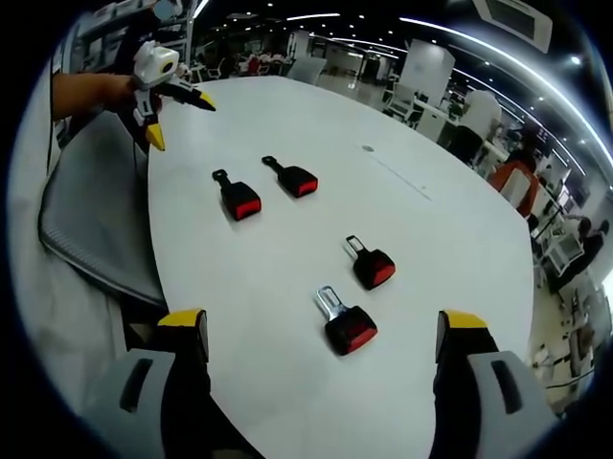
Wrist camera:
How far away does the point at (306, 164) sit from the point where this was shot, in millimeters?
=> The distance between the lens and the point at (306, 164) is 490 millimeters.
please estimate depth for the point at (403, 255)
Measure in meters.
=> Along the camera's viewing axis, the point at (403, 255) is 0.343 meters out.
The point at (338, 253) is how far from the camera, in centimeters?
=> The range from the camera to the point at (338, 253) is 32.0 centimeters.
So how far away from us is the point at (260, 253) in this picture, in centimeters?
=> Seen from the camera, the point at (260, 253) lies at a depth of 29.1 centimeters.
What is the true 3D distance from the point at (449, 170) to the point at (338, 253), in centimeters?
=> The Euclidean distance from the point at (449, 170) to the point at (338, 253) measures 79.8 centimeters.
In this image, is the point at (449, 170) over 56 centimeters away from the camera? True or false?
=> True.
